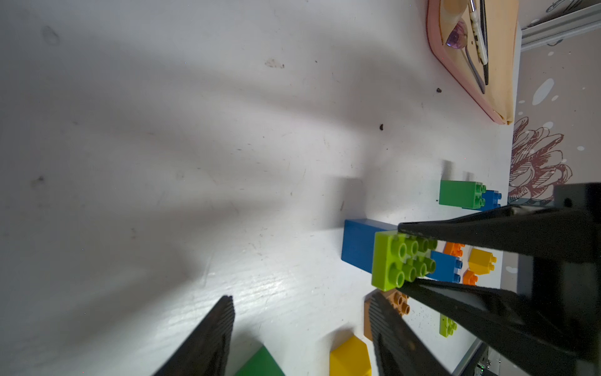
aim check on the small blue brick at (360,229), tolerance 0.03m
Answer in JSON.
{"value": false}
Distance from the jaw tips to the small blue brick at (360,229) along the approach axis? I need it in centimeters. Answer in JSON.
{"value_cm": 6.8}
